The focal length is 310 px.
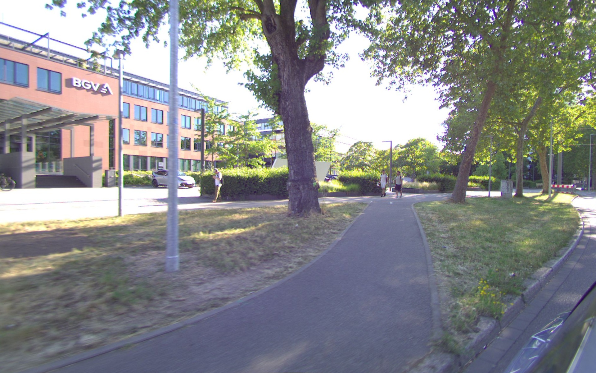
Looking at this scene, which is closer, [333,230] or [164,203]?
[333,230]

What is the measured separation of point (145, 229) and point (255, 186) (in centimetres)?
899

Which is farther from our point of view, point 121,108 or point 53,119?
point 121,108

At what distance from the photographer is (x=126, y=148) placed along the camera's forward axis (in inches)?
1829

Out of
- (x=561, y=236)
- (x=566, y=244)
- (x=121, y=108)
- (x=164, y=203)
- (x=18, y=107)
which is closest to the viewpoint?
(x=566, y=244)

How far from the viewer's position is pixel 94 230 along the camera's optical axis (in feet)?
22.9

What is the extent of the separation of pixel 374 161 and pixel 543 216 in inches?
1543

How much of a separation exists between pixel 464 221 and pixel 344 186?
11.1m

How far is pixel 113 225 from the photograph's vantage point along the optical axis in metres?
7.32

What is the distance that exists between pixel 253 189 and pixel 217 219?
723 centimetres

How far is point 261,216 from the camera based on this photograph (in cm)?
899

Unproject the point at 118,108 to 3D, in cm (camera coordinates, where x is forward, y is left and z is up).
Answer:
(3863, 2201, 899)

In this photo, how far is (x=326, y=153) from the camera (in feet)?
167

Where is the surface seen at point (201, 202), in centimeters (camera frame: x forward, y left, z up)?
(1304, 392, -81)

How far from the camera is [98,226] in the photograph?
737 cm

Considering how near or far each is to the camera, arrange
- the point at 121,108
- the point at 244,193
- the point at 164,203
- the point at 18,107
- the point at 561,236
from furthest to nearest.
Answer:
the point at 121,108 > the point at 18,107 > the point at 244,193 > the point at 164,203 > the point at 561,236

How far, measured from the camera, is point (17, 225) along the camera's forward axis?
7.18m

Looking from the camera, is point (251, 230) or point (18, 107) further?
point (18, 107)

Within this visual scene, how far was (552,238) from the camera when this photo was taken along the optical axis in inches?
293

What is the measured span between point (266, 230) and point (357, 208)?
601cm

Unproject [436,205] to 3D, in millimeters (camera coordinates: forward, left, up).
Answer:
(13530, -6255, -960)

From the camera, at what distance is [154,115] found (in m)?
50.4

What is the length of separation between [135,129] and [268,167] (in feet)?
128
